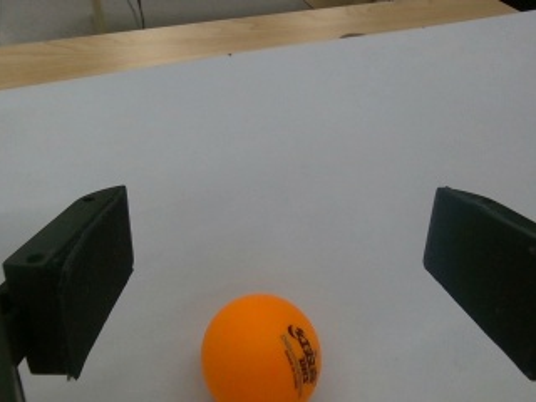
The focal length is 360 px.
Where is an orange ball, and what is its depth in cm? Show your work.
Pixel: (262, 360)
Opposite edges: (201, 348), (319, 348)
Span in pixels = 319 − 201 = 118 px
True span ≈ 3.7 cm
Distance = focal length × true span / span in pixels = 360 × 3.7 / 118 = 11.3 cm
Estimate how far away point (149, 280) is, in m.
0.160
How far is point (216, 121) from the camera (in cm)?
23.5
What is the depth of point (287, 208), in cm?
19.2
